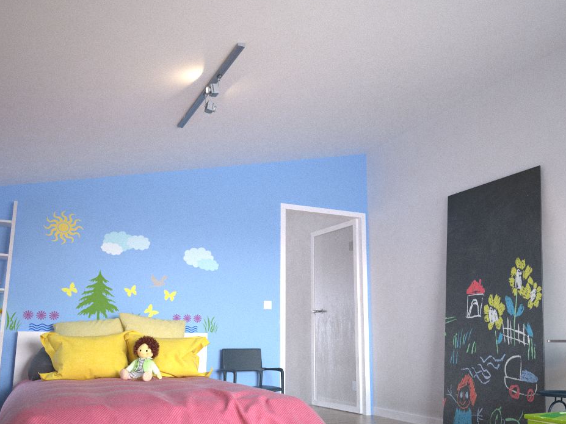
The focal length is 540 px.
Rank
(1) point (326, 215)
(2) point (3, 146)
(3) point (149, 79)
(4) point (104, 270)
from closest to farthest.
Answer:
(3) point (149, 79), (2) point (3, 146), (4) point (104, 270), (1) point (326, 215)

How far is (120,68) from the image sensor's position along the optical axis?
111 inches

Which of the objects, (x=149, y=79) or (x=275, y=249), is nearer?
(x=149, y=79)

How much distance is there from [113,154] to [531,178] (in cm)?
317

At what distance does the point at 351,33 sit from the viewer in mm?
2990

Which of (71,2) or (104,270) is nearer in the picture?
(71,2)

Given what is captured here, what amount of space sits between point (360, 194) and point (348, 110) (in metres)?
1.77

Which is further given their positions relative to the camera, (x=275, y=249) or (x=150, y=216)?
(x=275, y=249)

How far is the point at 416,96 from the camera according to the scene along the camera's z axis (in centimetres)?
439

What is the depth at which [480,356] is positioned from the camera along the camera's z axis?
409cm

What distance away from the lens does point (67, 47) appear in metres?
2.51

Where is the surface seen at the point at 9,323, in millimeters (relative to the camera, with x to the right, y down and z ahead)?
(-2172, 883, 4251)

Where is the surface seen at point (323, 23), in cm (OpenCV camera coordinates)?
(21, -96, 281)

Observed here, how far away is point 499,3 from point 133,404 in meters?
2.87

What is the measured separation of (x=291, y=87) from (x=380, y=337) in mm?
3012

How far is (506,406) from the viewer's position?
12.4 feet

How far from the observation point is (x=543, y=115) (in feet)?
13.3

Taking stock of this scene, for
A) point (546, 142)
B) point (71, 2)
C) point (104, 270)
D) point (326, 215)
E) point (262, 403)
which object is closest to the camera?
point (71, 2)

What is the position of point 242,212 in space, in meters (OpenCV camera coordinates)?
(-0.40, 0.01, 5.34)

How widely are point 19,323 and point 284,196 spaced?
269 cm

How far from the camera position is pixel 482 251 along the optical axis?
4307 millimetres

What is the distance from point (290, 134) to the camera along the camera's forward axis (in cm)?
472

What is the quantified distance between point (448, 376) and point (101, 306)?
2.95 meters
